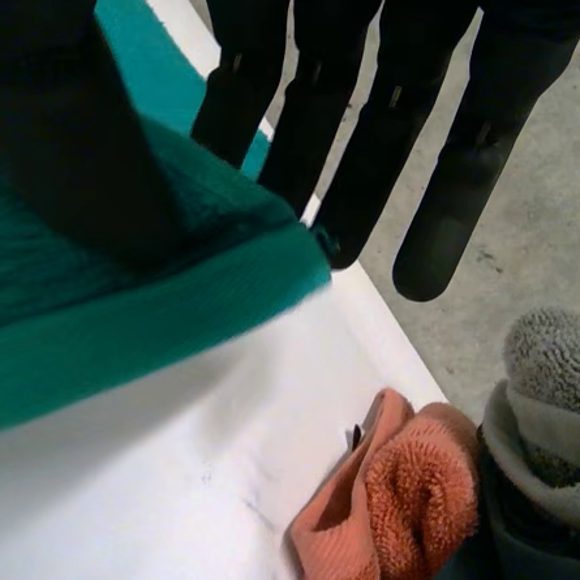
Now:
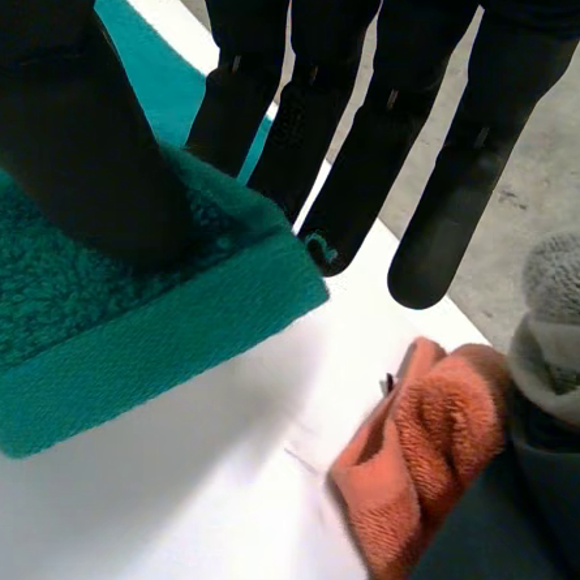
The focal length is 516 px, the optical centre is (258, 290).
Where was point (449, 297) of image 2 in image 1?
[414, 348]
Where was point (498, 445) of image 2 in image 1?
[472, 526]
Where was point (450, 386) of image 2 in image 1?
[429, 454]
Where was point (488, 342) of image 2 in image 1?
[448, 400]
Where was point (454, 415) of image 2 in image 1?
[431, 487]
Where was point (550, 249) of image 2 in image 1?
[539, 322]
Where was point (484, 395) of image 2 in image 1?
[463, 470]
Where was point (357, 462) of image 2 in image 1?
[320, 525]
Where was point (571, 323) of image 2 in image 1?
[565, 408]
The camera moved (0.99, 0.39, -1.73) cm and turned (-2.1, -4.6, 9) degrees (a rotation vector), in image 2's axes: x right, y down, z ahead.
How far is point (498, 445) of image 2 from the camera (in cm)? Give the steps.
Match in image 1: (472, 526)
Lens distortion: small
With the camera's turn undone = (472, 526) rotated by (2.1, 4.6, -9) degrees = (553, 472)
Disparity in x = 553 − 498 = 55 px
Pixels from centre = 553 − 258 = 295 px
Depth = (focal length × move right − pixels from centre × move ahead) / disparity = (516 × 0.99 − 295 × (-1.73)) / 55 = (510.84 − (-510.35)) / 55 = 1021.19 / 55 = 18.6 cm
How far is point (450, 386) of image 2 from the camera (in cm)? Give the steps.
Match in image 1: (429, 454)
Lens distortion: small
With the camera's turn undone = (429, 454) rotated by (2.1, 4.6, -9) degrees = (497, 406)
Disparity in x = 497 − 450 = 47 px
Pixels from centre = 497 − 258 = 239 px
Depth = (focal length × move right − pixels from centre × move ahead) / disparity = (516 × 0.99 − 239 × (-1.73)) / 47 = (510.84 − (-413.47)) / 47 = 924.31 / 47 = 19.7 cm
